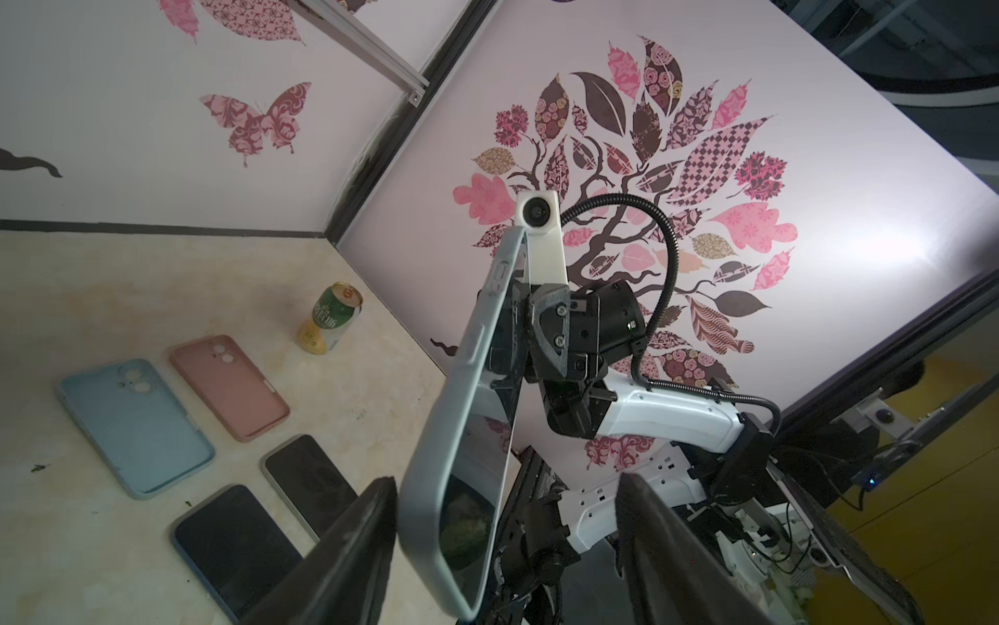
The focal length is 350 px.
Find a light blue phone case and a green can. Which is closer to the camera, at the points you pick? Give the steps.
Light blue phone case: pixel (123, 407), depth ≈ 37.5 cm
Green can: pixel (338, 307), depth ≈ 56.8 cm
Depths: 37.5 < 56.8
Closer: light blue phone case
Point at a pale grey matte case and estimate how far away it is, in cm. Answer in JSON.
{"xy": [424, 483], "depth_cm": 7.9}
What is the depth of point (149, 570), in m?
0.311
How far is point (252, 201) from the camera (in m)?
0.719
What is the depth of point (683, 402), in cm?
40.7
